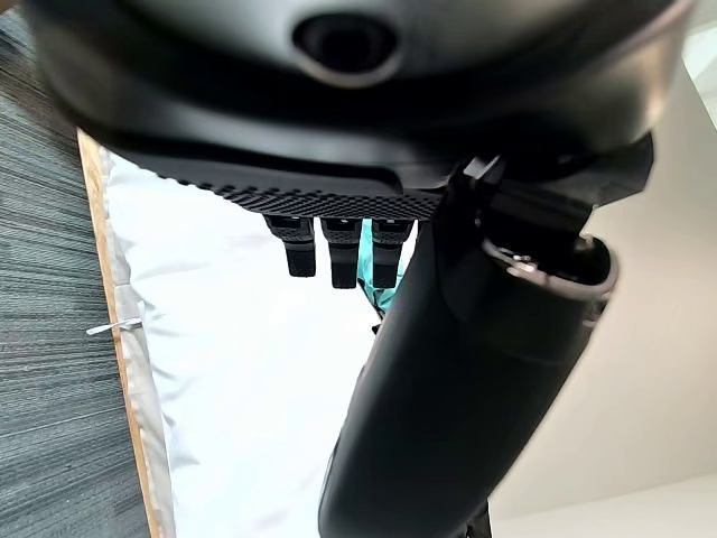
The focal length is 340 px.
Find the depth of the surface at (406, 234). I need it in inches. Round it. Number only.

6

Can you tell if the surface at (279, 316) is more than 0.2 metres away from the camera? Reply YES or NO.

YES

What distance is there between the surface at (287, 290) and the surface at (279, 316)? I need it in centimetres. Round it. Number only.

3

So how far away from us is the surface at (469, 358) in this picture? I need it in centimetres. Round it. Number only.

6

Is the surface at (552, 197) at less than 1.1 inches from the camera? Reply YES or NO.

NO

